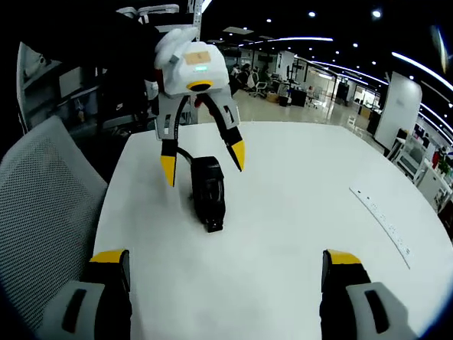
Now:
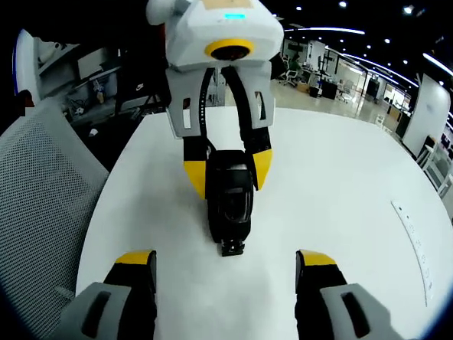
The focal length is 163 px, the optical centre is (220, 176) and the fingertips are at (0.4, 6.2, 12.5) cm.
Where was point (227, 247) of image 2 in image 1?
[211, 225]
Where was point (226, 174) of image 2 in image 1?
[203, 171]
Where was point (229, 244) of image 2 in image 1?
[212, 222]
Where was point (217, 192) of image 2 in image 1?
[200, 183]
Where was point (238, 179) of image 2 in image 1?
[213, 173]
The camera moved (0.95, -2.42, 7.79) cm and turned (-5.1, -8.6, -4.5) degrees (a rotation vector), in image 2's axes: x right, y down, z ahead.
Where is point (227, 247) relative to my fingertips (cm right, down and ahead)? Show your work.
Same point in image 1: (211, 225)
Lens distortion: too large to triangulate
Estimated depth ≈ 16.3 cm
Right of the camera ≈ 0.8 cm
Down from the camera ≈ 7.6 cm
From the fingertips = (right, down, depth) − fingertips = (0.8, 7.6, 16.3) − (0.4, 6.2, 12.5) = (0.4, 1.4, 3.8) cm
Is that point where the fingertips would close? no
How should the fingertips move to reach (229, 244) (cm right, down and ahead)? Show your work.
Same point in image 1: (212, 222)
Lens distortion: too large to triangulate
Estimated depth ≈ 16.4 cm
Right of the camera ≈ 1.0 cm
Down from the camera ≈ 7.3 cm
From the fingertips = (right, down, depth) − fingertips = (1.0, 7.3, 16.4) − (0.4, 6.2, 12.5) = (0.6, 1.1, 3.9) cm
Is that point where the fingertips would close? no
